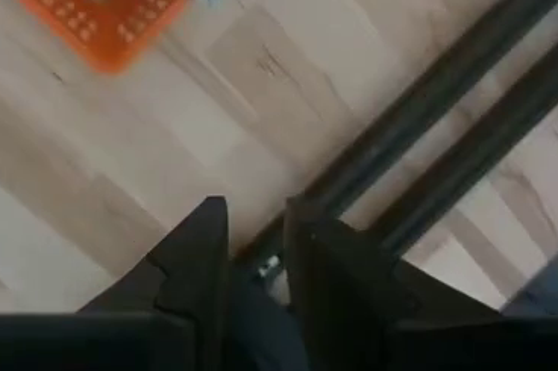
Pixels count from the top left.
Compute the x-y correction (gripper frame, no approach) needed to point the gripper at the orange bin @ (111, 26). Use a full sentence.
In the end effector's frame, pointing the fingers straight at the orange bin @ (111, 26) calls for a shift of 5.4 cm left and 2.2 cm up.

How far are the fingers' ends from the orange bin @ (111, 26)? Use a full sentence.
The distance separating the orange bin @ (111, 26) from the fingertips is 13.5 cm.

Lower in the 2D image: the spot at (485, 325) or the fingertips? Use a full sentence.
In the 2D image, the spot at (485, 325) appears lower than the fingertips.

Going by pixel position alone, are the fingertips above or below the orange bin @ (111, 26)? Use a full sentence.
The fingertips appear below the orange bin @ (111, 26) in the frame.

